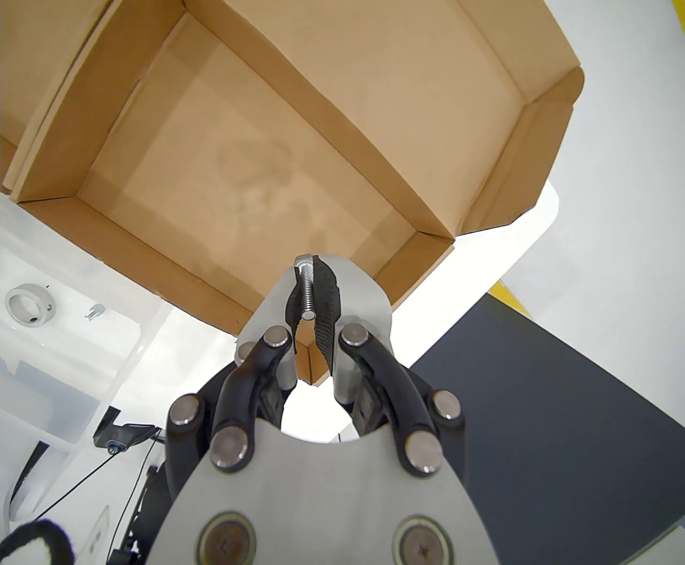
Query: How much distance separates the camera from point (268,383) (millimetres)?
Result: 79 millimeters
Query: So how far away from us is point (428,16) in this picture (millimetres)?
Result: 220 millimeters
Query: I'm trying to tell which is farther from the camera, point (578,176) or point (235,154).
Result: point (578,176)
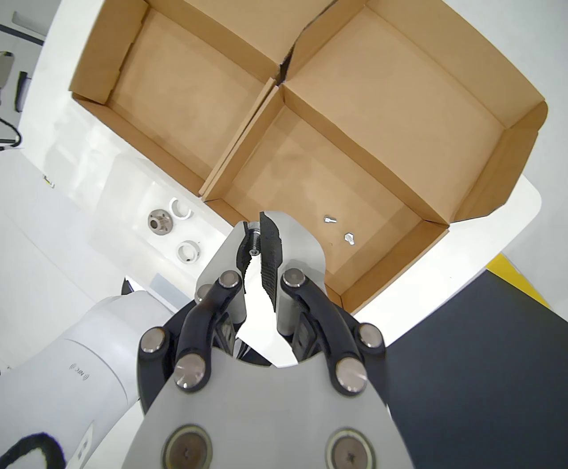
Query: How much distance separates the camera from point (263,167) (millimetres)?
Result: 387 millimeters
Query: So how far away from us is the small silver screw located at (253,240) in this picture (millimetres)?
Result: 126 millimeters
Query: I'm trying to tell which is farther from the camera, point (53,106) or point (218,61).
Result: point (53,106)
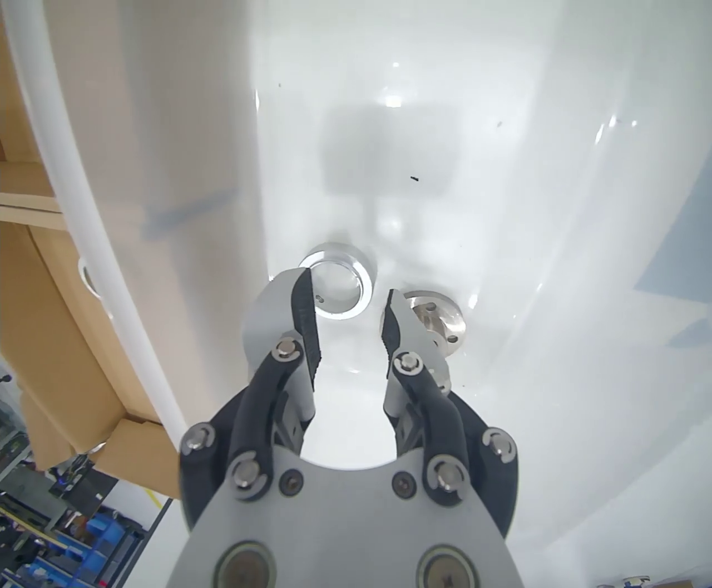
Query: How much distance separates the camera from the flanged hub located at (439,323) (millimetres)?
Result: 165 millimeters
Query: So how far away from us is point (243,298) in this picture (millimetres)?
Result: 180 millimeters
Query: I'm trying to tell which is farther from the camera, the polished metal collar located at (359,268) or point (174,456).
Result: point (174,456)
